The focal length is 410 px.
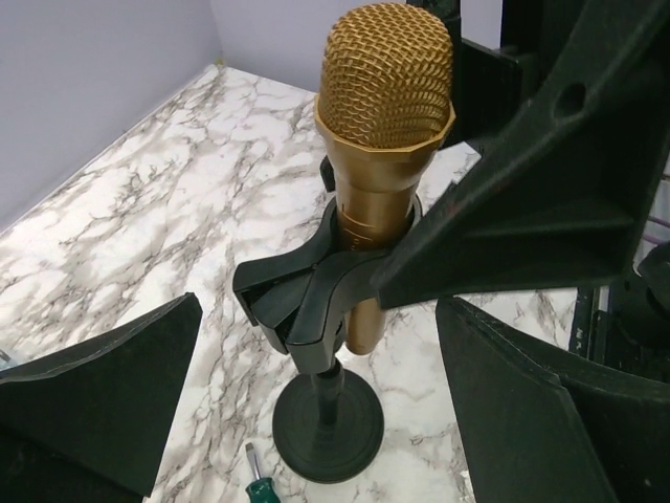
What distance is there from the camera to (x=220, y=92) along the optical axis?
740mm

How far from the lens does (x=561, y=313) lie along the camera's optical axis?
1.605 feet

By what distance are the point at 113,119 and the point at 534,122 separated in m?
0.702

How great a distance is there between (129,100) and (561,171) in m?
0.715

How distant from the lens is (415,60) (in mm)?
121

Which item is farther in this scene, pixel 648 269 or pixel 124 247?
pixel 124 247

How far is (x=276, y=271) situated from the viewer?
19.2 centimetres

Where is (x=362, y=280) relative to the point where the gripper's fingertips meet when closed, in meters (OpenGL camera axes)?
(0.017, 0.008, -0.029)

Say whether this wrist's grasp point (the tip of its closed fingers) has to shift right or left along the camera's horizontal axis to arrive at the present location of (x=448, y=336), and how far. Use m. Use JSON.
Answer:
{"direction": "right", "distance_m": 0.043}

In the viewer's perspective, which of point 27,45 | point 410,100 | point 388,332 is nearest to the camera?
point 410,100

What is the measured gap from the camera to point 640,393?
6.0 centimetres

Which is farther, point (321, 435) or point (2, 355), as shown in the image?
point (2, 355)

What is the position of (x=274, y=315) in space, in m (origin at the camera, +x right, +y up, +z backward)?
(-0.028, -0.026, -0.182)

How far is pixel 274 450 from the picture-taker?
39.2 centimetres

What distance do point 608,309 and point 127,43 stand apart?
769mm

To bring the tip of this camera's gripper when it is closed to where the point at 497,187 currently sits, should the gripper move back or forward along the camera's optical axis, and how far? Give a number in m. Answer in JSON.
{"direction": "back", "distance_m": 0.034}

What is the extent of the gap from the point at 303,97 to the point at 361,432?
22.67 inches

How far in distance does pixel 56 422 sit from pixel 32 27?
0.615 m

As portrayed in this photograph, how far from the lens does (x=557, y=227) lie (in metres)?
0.124

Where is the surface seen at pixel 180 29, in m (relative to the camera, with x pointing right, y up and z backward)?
(-0.273, 0.394, -0.706)

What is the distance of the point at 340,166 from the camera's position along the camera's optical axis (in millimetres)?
146

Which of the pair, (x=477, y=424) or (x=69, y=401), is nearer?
(x=69, y=401)

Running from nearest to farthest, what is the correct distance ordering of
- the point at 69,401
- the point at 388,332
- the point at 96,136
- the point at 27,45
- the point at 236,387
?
the point at 69,401, the point at 236,387, the point at 388,332, the point at 27,45, the point at 96,136

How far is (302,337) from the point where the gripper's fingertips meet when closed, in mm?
24

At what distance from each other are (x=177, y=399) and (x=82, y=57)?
62.1cm

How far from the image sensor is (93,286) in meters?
0.494

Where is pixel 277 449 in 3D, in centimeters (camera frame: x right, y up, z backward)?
(-5.7, -18.2, -38.6)
